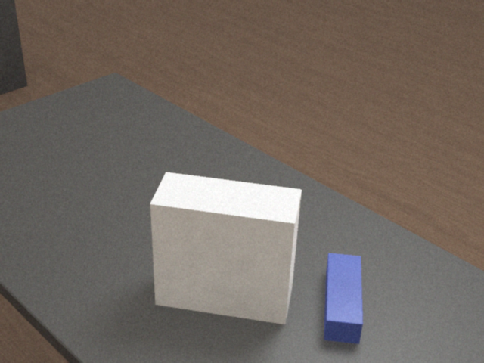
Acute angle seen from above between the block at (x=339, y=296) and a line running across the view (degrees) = 83
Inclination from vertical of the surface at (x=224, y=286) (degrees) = 0
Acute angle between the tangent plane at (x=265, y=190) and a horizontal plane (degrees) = 0
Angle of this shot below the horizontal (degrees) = 34
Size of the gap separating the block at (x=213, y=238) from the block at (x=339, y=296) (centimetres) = 5.1
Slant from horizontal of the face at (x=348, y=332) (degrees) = 90
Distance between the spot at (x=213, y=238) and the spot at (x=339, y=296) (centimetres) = 20.7
